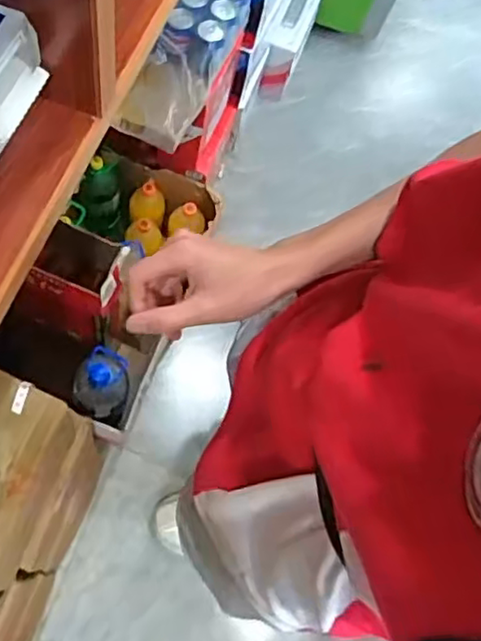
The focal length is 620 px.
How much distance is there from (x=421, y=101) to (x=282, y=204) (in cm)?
62.8

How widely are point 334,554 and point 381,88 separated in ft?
5.64

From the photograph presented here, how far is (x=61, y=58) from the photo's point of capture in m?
0.55

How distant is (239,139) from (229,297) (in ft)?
4.39

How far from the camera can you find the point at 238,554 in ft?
2.10

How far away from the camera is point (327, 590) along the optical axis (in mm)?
521

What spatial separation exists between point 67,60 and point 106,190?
2.936 ft

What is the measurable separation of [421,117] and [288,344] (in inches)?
62.72

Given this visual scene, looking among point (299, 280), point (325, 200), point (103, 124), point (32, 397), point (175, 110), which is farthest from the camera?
point (325, 200)

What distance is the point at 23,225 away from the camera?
554 mm

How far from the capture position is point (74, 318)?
49.65 inches

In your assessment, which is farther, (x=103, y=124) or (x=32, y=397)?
(x=32, y=397)

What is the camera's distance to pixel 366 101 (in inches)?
75.10

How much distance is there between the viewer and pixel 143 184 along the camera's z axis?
4.745ft

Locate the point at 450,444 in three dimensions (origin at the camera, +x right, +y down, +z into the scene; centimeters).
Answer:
(9.7, 5.2, 34.4)

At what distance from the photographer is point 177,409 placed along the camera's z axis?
5.133 feet

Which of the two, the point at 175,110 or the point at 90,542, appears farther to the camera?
the point at 90,542

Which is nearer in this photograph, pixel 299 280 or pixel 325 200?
pixel 299 280

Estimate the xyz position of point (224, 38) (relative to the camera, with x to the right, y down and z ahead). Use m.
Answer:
(-0.024, -0.538, 1.120)

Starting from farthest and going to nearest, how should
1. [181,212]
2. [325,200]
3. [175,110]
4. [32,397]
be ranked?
[325,200], [181,212], [175,110], [32,397]

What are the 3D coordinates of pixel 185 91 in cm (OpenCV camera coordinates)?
(-9.8, -43.1, 112.1)

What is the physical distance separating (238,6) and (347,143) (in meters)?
0.79

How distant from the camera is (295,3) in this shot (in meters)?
1.67
